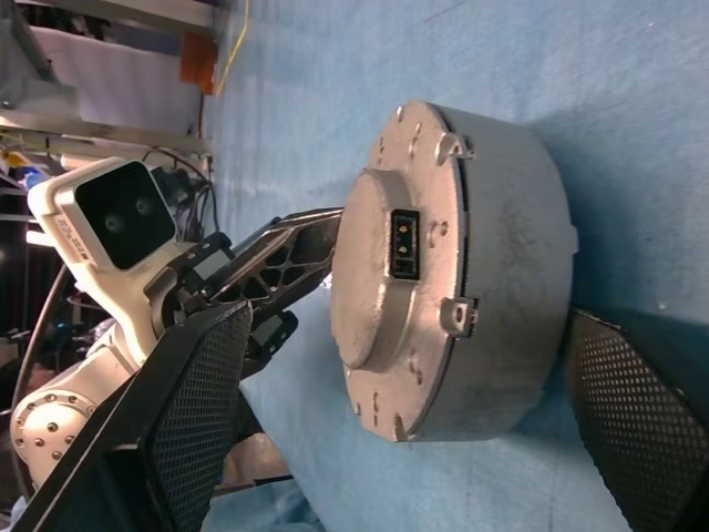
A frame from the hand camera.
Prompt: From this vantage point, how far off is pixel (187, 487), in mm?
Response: ~67 mm

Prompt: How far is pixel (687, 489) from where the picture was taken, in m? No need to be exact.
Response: ~0.06 m

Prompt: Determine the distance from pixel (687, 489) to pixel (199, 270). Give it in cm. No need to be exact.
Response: ~17 cm

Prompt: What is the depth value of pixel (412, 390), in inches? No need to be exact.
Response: ~4 in

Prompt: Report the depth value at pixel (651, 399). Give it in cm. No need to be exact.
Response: ~7 cm

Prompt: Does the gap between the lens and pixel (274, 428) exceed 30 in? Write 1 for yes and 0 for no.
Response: 0

